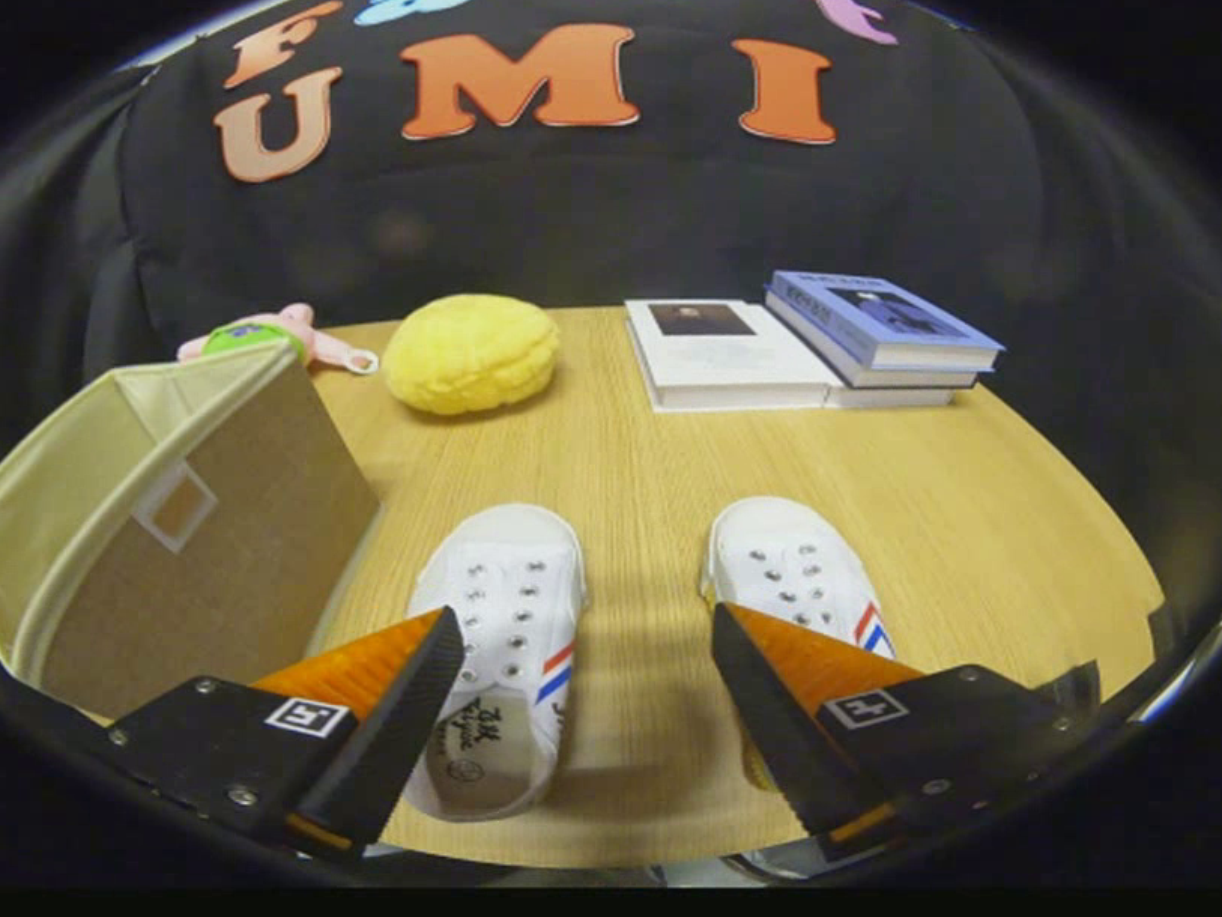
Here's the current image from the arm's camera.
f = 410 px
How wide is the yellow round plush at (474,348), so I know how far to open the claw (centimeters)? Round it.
Around 9 centimeters across.
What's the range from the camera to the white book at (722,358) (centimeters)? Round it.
I'd estimate 34 centimeters.
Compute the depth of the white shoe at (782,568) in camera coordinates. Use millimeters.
Around 155 millimeters.
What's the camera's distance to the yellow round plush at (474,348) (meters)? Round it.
The yellow round plush at (474,348) sits about 0.29 meters away.
